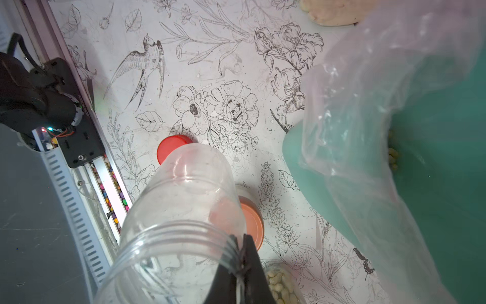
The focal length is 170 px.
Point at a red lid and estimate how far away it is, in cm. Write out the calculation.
Position in the image: (176, 140)
Edges: (157, 155), (185, 135)
Apparent span = √((185 - 157)² + (155 - 135)²) = 34 px
True span ≈ 6.2 cm
Distance from the camera = focal length × true span / apparent span = 170 × 6.2 / 34 = 31.0 cm
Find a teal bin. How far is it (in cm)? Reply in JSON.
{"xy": [438, 139], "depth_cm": 24.4}
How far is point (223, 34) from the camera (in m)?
0.35
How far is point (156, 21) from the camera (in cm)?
35.2
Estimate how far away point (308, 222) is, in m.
0.36
